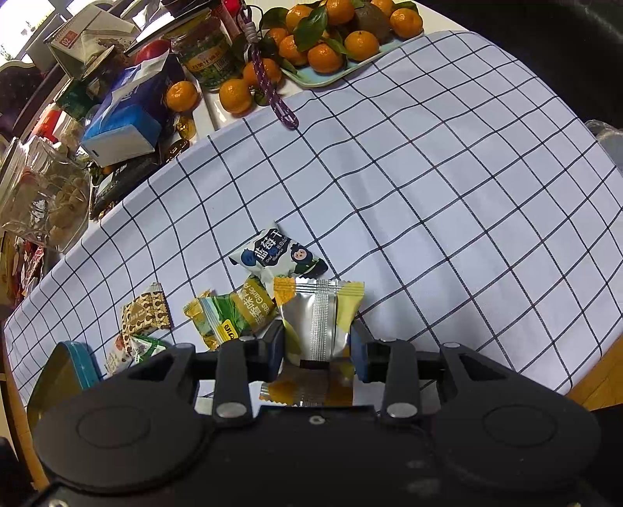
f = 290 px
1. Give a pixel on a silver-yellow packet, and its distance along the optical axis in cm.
[320, 316], 14cm
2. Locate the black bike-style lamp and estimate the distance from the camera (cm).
Not found.
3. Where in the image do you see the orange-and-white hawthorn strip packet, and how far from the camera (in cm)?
Not visible.
